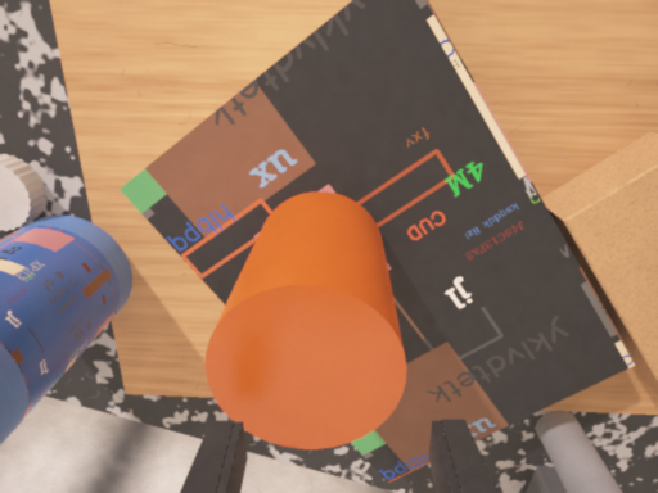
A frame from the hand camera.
Q1. Estimate the camera's range to the book at (431,209). Answer in a sentence.
A1. It's about 18.9 cm away.

Q2. Can you tell me which is farther away, the cap at (19,193) or the cylinder at (310,329)? Answer in a sentence.
A2. The cap is more distant.

Q3. Depth reading at the spot at (40,138)? Answer in a sentence.
A3. It's roughly 21.2 cm from the lens.

